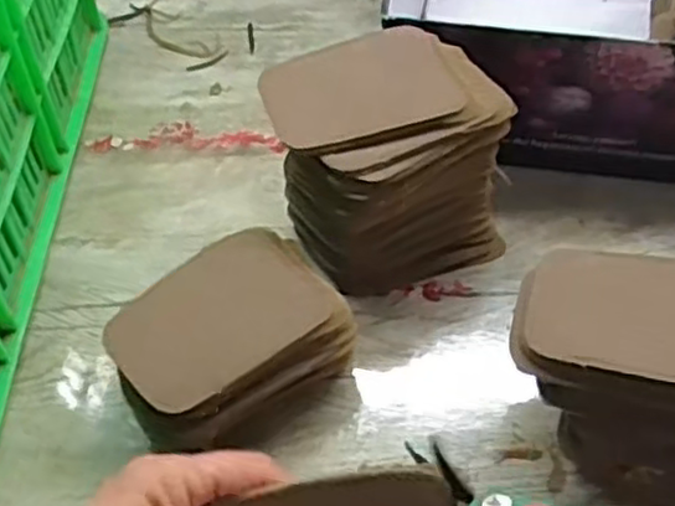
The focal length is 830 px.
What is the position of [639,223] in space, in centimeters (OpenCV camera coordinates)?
(21.6, -2.1, 58.8)

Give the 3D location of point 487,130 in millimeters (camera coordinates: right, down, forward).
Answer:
(92, -75, 511)

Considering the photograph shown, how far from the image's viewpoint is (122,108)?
70.3 centimetres

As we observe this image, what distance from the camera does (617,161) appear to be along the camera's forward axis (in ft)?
2.00

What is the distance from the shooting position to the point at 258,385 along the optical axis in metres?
0.46

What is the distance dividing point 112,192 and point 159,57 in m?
0.17

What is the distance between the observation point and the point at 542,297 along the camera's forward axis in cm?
43.6

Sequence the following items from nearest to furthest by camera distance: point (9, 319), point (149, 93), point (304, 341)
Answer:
point (304, 341)
point (9, 319)
point (149, 93)

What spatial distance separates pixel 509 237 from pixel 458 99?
0.13 m

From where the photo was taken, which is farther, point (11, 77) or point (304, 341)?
point (11, 77)

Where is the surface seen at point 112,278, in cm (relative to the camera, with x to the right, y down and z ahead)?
(-15.5, 1.7, 58.1)

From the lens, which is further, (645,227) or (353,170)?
(645,227)

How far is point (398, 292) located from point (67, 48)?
337mm

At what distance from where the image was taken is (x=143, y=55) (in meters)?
0.75

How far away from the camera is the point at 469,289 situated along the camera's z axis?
0.56 meters

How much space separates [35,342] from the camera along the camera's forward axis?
1.774 ft

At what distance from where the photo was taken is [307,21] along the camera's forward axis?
0.77 metres

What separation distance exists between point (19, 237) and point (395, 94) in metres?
0.27

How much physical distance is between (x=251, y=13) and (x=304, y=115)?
12.89 inches

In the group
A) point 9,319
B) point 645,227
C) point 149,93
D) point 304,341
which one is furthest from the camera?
point 149,93

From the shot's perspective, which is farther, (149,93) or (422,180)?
(149,93)

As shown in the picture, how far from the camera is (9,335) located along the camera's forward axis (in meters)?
0.53

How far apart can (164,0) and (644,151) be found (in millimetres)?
475
